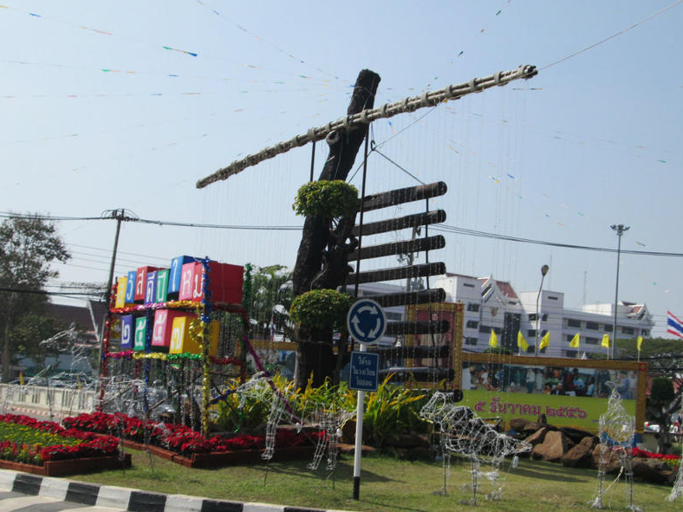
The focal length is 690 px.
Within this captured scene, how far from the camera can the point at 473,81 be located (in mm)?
12772

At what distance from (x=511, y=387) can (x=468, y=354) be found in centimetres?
177

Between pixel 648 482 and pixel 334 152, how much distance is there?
952 centimetres

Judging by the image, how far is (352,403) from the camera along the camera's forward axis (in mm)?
12696

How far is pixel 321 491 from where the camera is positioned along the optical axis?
848 cm

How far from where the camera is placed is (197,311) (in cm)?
1228

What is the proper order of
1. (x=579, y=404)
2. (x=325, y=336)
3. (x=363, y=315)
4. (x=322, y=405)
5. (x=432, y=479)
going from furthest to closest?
(x=579, y=404) > (x=325, y=336) > (x=322, y=405) > (x=432, y=479) > (x=363, y=315)

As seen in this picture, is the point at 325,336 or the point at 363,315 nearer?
the point at 363,315

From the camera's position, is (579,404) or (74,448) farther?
(579,404)

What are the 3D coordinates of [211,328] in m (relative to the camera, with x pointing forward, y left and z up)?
(12.36, 2.34, -1.31)

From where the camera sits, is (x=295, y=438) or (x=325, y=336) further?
(x=325, y=336)

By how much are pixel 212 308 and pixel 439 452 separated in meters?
4.92

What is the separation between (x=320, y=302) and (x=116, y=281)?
19.2 ft

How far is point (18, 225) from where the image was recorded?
37161mm

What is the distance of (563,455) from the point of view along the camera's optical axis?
13747 mm

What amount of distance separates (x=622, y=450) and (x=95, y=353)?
43.5 metres

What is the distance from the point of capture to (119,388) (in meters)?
13.3

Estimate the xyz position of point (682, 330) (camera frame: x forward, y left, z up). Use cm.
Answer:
(3285, -1644, -359)

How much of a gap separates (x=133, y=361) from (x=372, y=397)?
8.31 metres

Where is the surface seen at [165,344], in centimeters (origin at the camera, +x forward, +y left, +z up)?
(1346, 345, -173)

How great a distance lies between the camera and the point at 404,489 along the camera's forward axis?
30.1ft

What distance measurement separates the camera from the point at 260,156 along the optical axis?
1772cm

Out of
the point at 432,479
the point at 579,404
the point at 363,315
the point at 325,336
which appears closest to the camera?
the point at 363,315
